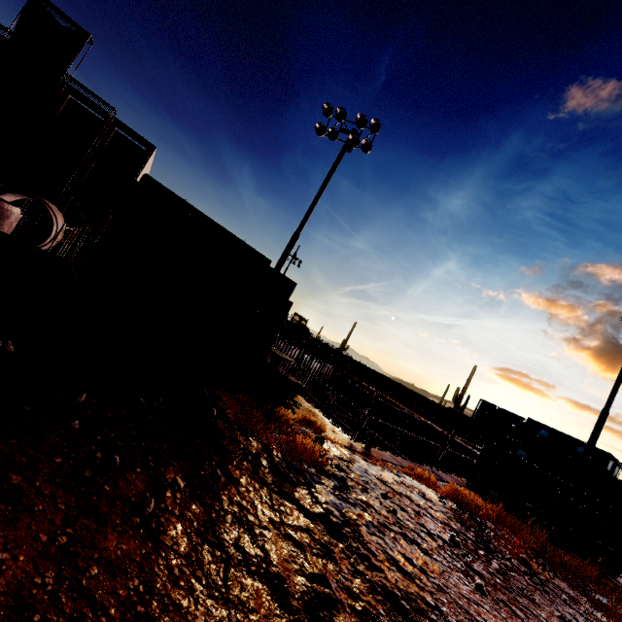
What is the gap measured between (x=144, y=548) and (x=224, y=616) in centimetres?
67

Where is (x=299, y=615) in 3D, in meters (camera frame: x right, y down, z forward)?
(-0.08, 2.27, 2.32)

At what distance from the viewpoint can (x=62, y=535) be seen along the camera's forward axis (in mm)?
1883

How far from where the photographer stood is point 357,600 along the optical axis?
279 cm

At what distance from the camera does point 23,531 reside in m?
1.79

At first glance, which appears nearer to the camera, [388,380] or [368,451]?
[368,451]

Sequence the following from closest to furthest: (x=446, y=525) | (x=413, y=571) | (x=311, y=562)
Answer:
(x=311, y=562) → (x=413, y=571) → (x=446, y=525)

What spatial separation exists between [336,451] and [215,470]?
138 inches

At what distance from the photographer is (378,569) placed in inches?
133

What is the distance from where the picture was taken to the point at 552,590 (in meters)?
5.49

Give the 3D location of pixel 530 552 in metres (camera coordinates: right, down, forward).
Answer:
(4.62, 5.10, 6.56)

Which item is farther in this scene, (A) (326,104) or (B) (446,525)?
(A) (326,104)

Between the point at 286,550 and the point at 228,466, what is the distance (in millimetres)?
1209

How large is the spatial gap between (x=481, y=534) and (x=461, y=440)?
2880 centimetres

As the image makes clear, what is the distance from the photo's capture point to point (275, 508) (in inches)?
136

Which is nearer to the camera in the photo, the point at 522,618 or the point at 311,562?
the point at 311,562

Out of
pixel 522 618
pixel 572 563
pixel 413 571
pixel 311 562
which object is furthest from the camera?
pixel 572 563

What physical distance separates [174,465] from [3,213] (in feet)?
24.1

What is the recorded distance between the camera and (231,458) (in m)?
3.98

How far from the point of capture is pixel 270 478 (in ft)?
13.2

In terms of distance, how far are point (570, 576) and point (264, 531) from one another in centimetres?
789

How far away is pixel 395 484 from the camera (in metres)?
6.46

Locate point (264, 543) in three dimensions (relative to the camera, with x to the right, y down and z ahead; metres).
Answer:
(-0.42, 2.12, 2.84)
